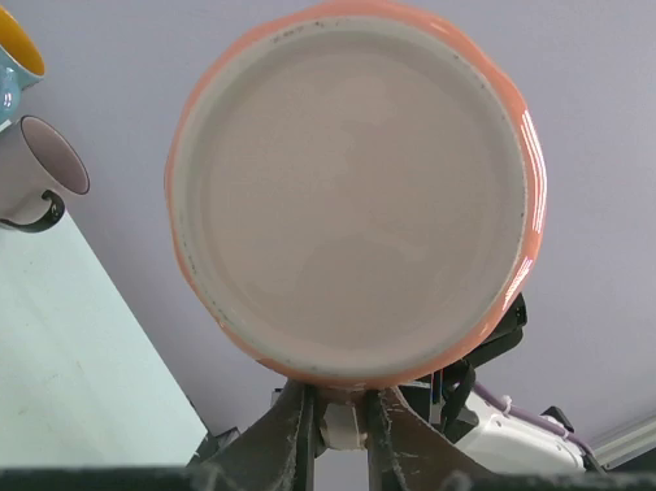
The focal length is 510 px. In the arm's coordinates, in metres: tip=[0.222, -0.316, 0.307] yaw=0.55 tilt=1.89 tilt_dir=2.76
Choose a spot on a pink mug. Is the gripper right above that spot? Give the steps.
Pink mug: at (355, 178)
Where the gripper would land: left of the picture
Error right in the picture ≈ -0.045 m, ignoring height (the point only appears right of the landing spot because of the viewpoint)
Error up in the picture ≈ -0.033 m
Picture right, in the arm's axes = (cos(yaw), sin(yaw)) = (cos(0.55), sin(0.55)) = (0.853, 0.523)
Picture up, in the arm's axes = (-sin(yaw), cos(yaw)) = (-0.523, 0.853)
Move = error right × picture right + error up × picture up = -0.045 × (0.853, 0.523) + (-0.033) × (-0.523, 0.853) = (-0.021, -0.052) m
New position = tip + move = (0.222, -0.316) + (-0.021, -0.052) = (0.201, -0.368) m
Length of the move = √((-0.021)² + (-0.052)²) = 0.056 m
Lined up (within 0.02 m)? 0.056 ≥ 0.02, so no
